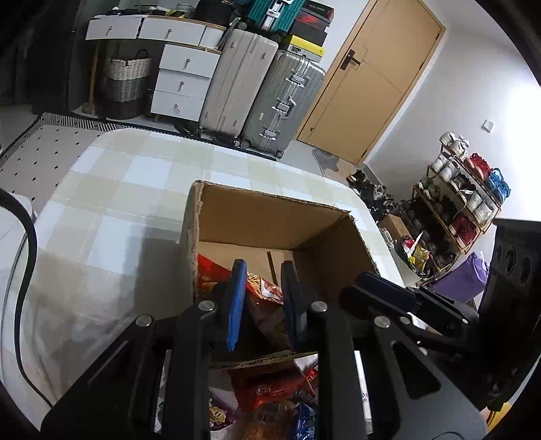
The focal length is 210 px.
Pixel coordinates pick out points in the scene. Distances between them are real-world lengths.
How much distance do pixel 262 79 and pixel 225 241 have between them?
1.24m

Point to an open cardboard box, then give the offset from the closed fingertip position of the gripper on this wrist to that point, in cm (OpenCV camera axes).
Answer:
[271,217], offset (0.9, -3.1, 11.6)

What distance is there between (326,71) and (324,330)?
2.21 meters

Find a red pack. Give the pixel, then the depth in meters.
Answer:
(271, 386), 0.146 meters

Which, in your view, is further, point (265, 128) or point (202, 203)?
point (265, 128)

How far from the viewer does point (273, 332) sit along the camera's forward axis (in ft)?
0.54

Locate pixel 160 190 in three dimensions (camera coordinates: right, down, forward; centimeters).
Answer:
(-16.5, -3.7, 30.7)

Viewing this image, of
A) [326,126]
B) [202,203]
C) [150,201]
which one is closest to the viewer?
[202,203]

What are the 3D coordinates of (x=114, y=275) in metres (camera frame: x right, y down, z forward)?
(-0.174, 0.072, 0.191)

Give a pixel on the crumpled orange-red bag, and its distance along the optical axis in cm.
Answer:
(262,288), 18.5 cm

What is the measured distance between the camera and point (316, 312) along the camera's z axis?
7.2 centimetres

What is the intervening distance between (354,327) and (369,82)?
8.177 feet

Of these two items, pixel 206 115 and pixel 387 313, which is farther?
pixel 206 115

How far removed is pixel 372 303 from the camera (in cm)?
10.7

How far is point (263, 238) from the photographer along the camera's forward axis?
278 millimetres

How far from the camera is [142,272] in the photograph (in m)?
0.21

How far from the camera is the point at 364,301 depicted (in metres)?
0.11

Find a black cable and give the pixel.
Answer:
[30, 237]

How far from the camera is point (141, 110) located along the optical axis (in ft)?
4.17

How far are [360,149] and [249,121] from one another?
172.7 centimetres

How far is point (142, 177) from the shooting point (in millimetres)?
307
